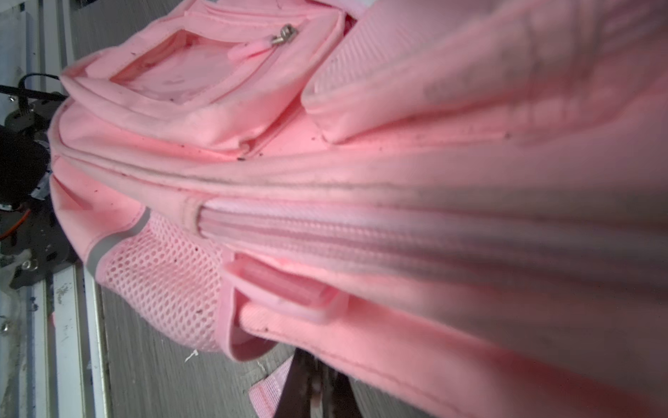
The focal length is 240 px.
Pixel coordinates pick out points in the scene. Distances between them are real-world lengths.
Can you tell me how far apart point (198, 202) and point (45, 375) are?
24.8 cm

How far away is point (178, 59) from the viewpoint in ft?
0.538

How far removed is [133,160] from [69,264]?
0.650 ft

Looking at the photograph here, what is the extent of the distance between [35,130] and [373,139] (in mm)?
375

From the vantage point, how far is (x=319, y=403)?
65 millimetres

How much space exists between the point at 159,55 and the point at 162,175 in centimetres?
13.8

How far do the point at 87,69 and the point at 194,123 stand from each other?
0.511ft

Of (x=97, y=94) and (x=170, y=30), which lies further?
(x=170, y=30)

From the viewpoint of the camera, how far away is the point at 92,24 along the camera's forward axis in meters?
0.301

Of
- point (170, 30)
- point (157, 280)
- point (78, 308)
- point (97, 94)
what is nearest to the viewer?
point (157, 280)

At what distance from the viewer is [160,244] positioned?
0.095 metres

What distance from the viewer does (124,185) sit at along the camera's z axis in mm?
98

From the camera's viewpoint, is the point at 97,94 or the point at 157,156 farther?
the point at 97,94

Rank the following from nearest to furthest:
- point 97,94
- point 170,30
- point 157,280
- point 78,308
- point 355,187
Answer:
point 355,187 → point 157,280 → point 97,94 → point 170,30 → point 78,308

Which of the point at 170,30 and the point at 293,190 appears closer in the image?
the point at 293,190

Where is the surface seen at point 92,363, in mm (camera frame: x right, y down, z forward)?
(-195, 117, 177)

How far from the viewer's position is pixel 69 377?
17.5 cm

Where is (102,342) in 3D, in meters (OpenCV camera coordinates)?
(-0.192, 0.103, 0.182)

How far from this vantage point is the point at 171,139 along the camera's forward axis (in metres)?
0.098

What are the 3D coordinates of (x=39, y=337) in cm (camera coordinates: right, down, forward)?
(-25.3, 10.3, 18.4)

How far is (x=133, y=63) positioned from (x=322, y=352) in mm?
221

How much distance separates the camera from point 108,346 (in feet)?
0.595

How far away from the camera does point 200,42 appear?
0.547 feet
